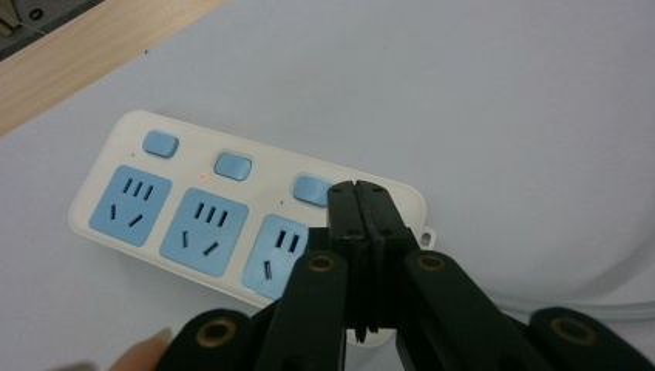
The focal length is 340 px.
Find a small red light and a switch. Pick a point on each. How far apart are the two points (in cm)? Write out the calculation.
Small red light: at (203, 176), depth ~ 16.2 cm
Switch: at (309, 189), depth ~ 15.2 cm
Offset across the image ~ 5.2 cm
Depth offset = 16.2 - 15.2 = 1.0 cm
Total distance = sqrt(offset across the image**2 + depth offset**2) = sqrt(5.2**2 + 1.0**2) = 5.3 cm
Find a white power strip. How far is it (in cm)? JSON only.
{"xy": [234, 224], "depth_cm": 15.2}
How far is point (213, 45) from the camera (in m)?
0.225
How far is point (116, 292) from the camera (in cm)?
18.0
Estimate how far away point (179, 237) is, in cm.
15.4
